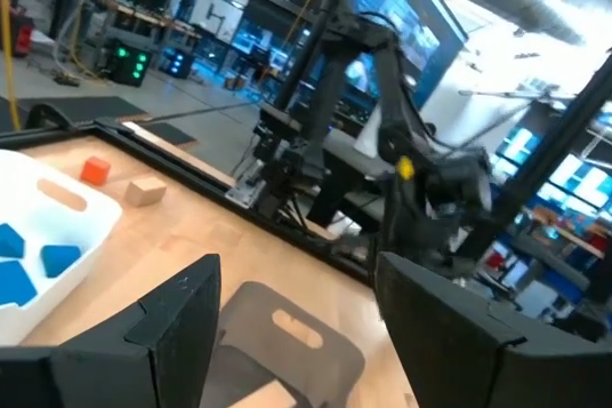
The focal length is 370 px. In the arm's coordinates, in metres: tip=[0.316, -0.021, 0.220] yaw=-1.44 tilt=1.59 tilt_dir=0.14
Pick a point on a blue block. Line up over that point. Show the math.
Blue block: pixel (5, 279)
Where the gripper would land: below the picture
Error right in the picture: about -0.157 m
Error up in the picture: about 0.182 m
Picture right, in the arm's axes = (cos(yaw), sin(yaw)) = (cos(-1.44), sin(-1.44)) = (0.130, -0.991)
Picture up, in the arm's axes = (-sin(yaw), cos(yaw)) = (0.991, 0.130)
Move = error right * picture right + error up * picture up = -0.157 * (0.130, -0.991) + 0.182 * (0.991, 0.130) = (0.160, 0.179) m
Target = tip + move = (0.316, -0.021) + (0.160, 0.179) = (0.476, 0.158) m
Length of the move = sqrt(0.160^2 + 0.179^2) = 0.240 m
Already lined up (within 0.02 m)? 0.240 >= 0.02, so no
